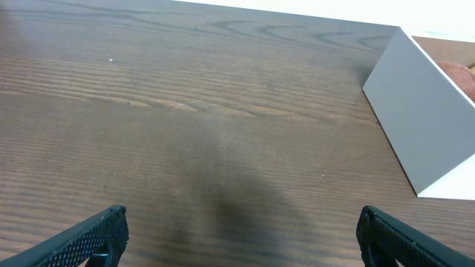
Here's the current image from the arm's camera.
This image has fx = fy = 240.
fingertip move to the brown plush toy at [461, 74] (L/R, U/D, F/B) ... 235 millimetres to the right, 18 millimetres up, 184 millimetres forward
